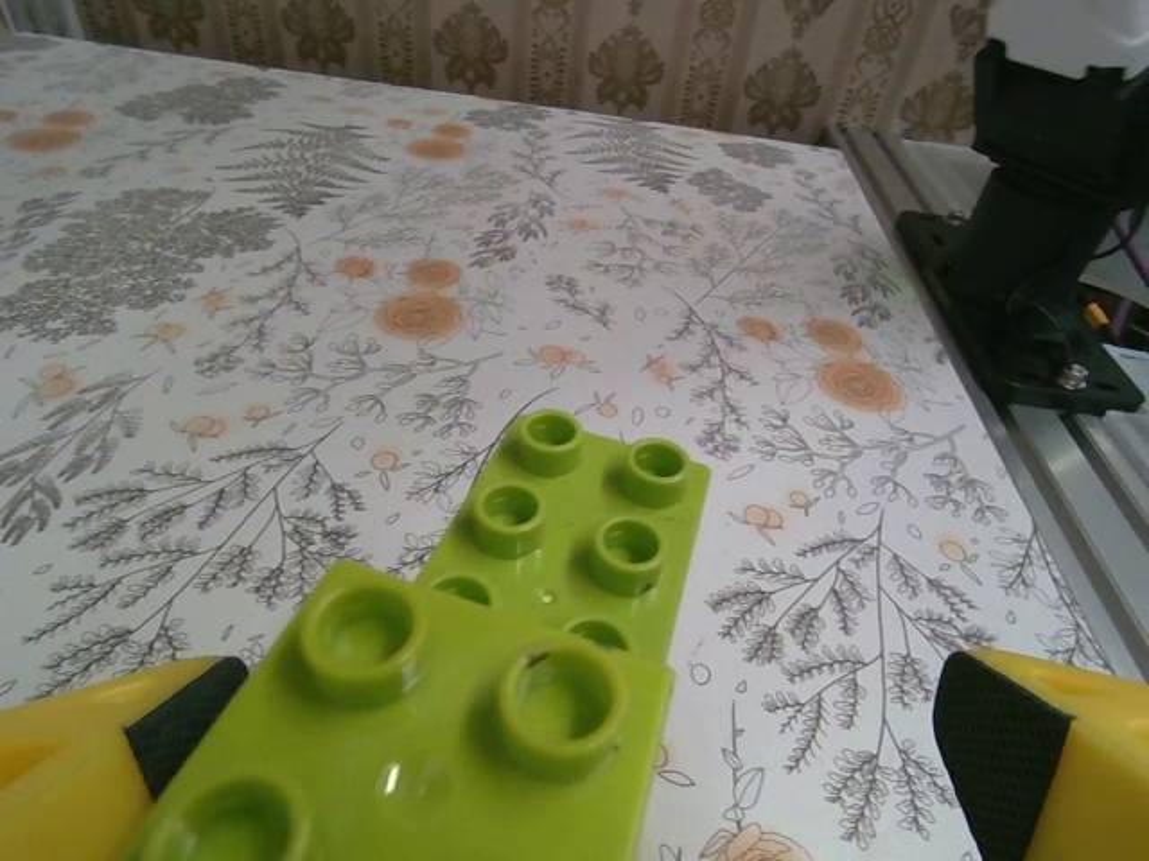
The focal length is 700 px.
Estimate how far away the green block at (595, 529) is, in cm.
8.9
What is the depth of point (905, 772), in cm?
18.1
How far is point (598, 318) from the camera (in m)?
0.34
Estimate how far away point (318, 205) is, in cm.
39.8
